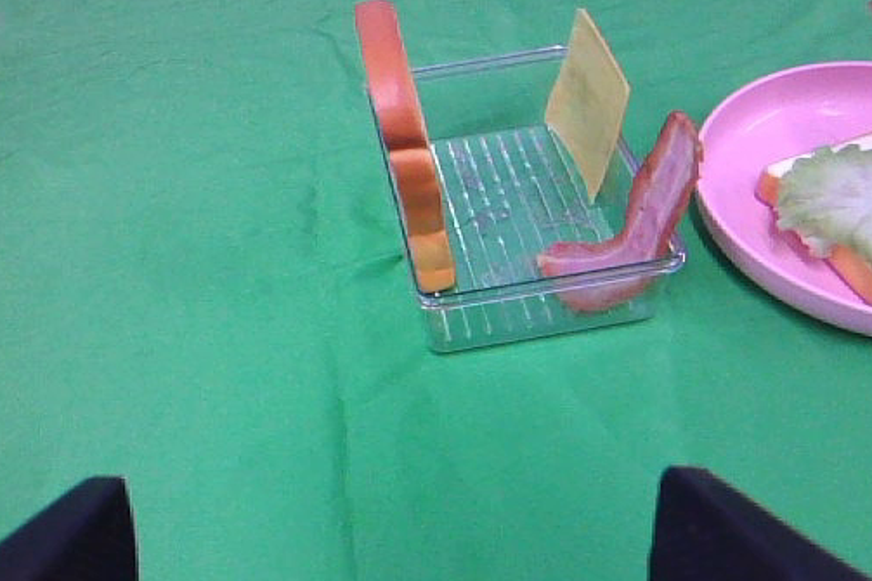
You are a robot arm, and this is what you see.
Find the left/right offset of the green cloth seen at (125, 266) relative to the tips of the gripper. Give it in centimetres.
15.1 cm to the left

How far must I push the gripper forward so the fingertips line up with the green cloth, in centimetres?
around 38.2 cm

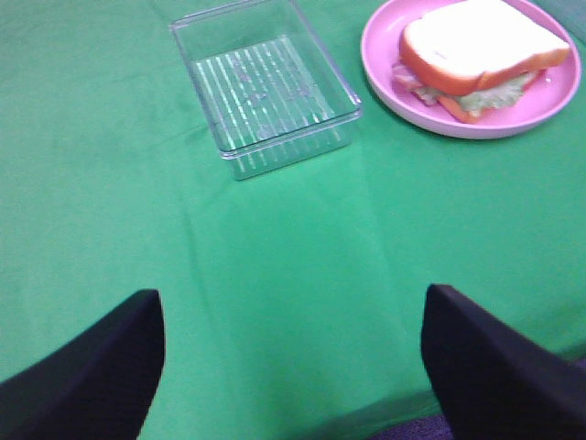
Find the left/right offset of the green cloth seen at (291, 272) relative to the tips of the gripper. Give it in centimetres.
0.4 cm to the right

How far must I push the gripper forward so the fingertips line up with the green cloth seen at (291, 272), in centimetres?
around 22.6 cm

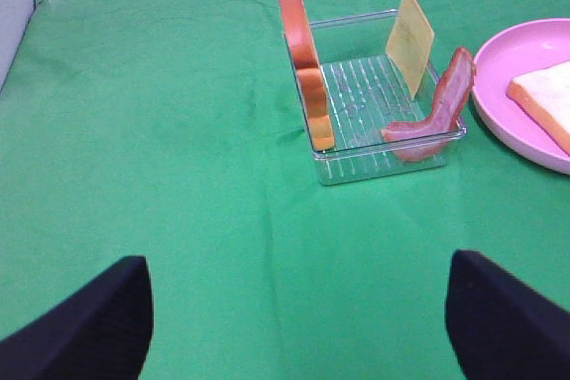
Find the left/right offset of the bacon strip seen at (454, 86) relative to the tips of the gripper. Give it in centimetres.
14.1 cm to the right

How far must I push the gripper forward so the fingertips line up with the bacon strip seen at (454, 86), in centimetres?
around 31.7 cm

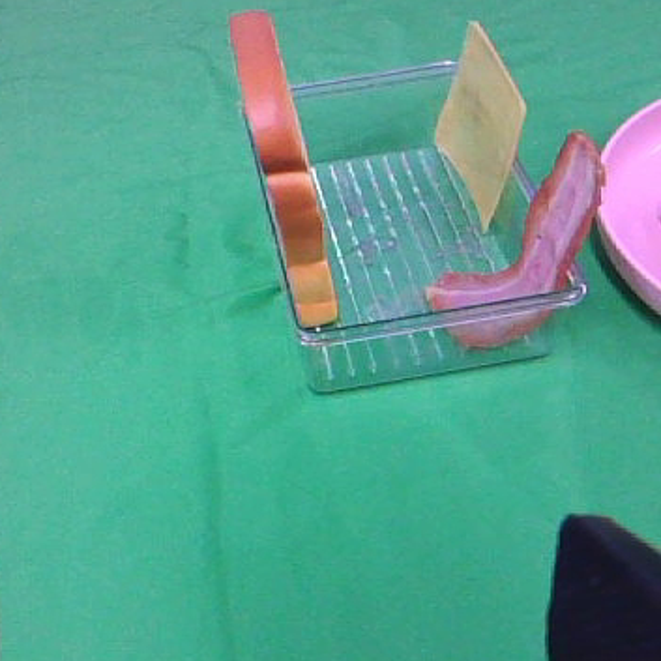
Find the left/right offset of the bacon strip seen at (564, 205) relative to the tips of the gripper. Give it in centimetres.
14.0 cm to the right

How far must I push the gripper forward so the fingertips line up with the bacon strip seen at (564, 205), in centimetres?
around 31.6 cm

